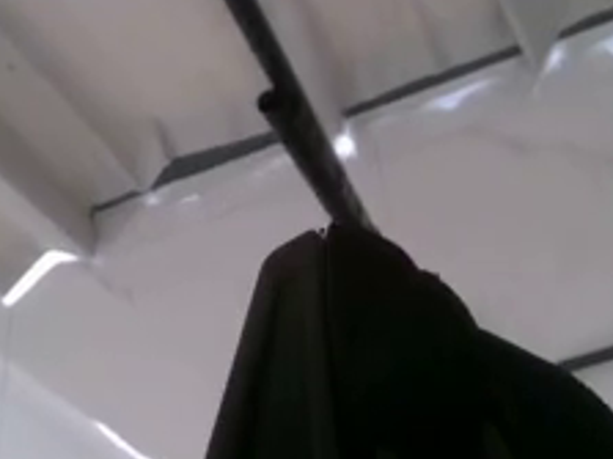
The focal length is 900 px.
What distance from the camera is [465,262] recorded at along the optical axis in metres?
1.453

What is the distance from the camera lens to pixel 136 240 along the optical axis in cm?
174.5

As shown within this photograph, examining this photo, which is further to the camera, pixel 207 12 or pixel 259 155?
pixel 259 155

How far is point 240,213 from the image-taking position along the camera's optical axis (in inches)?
66.35

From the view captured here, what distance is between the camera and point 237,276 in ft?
5.241

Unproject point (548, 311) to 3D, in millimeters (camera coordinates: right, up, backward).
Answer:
(358, -125, -1353)

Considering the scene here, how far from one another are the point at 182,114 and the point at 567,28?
711mm

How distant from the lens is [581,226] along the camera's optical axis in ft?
4.631

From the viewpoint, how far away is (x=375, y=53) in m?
1.655

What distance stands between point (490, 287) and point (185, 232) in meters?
0.602

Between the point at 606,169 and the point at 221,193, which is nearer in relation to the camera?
the point at 606,169

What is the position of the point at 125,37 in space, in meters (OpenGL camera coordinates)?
(-0.318, 0.334, -1.570)

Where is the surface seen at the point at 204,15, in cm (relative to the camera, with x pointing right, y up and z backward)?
(-17.5, 36.3, -154.1)

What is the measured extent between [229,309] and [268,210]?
217mm

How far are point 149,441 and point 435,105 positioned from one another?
78.1 centimetres

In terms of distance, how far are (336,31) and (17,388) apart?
0.879 metres

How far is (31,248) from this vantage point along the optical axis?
5.802 feet

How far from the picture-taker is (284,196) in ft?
5.475

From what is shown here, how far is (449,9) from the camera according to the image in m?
1.600

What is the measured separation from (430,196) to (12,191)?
749 mm
